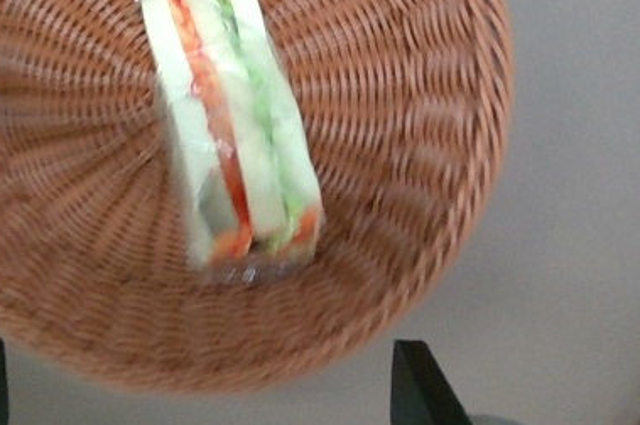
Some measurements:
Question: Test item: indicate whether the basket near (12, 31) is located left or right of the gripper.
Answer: Hmm, left.

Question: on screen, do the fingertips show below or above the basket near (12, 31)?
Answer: In the 2D image, the fingertips are below the basket near (12, 31).

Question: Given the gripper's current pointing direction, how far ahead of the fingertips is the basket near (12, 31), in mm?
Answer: 188 millimetres more.

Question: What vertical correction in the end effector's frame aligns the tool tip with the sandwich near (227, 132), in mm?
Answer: It's 41 millimetres up.

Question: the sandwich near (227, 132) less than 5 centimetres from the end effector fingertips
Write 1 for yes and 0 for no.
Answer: 0

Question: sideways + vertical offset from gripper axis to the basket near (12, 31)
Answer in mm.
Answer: You'd move 110 millimetres left and 79 millimetres up.

